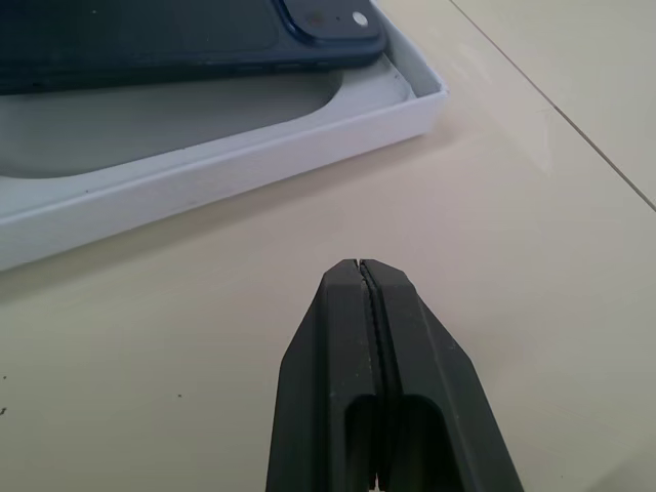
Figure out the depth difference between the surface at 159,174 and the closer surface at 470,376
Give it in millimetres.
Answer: 60
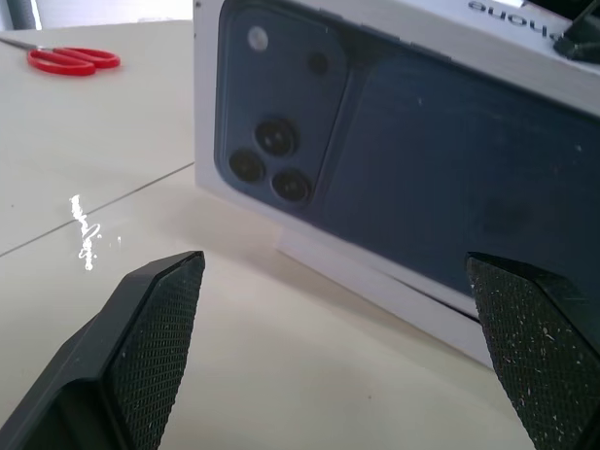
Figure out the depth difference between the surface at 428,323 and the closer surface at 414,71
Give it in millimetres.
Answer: 64
